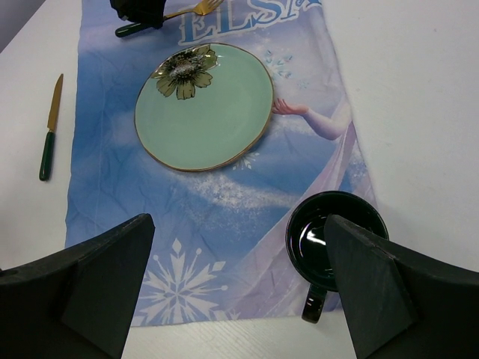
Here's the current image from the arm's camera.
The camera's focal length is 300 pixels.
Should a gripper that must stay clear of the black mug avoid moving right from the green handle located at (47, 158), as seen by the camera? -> yes
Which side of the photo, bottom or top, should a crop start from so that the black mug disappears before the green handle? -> bottom
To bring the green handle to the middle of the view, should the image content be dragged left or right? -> right
